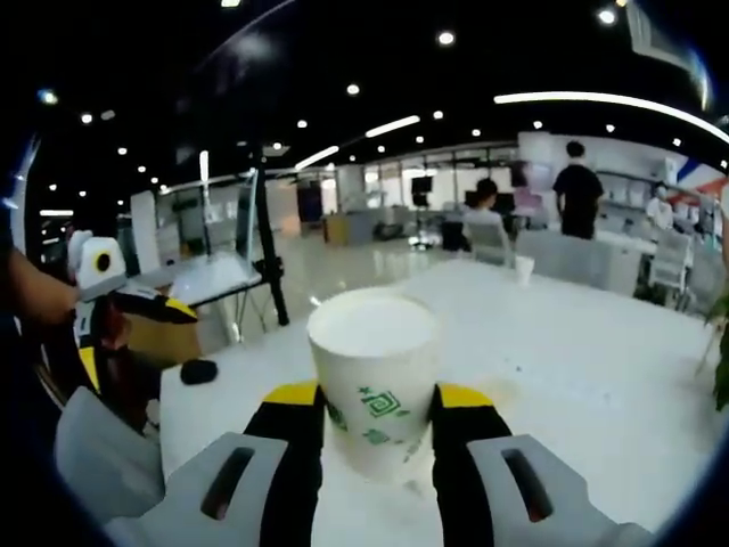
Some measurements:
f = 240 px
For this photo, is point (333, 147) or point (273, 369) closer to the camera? point (273, 369)
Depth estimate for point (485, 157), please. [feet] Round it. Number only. 18
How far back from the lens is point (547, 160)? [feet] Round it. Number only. 13
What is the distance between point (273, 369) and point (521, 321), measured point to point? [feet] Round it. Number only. 2
